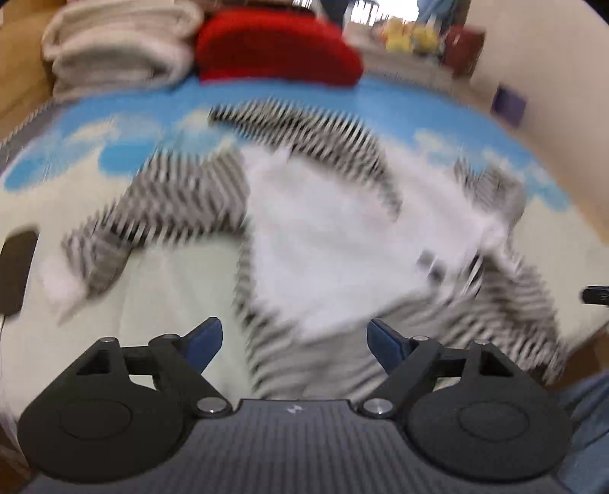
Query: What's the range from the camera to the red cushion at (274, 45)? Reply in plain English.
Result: 28.0 inches, roughly.
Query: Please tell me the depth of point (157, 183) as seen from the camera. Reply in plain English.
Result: Close to 13.5 inches.
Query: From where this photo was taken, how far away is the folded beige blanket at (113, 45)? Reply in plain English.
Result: I'd estimate 21.7 inches.
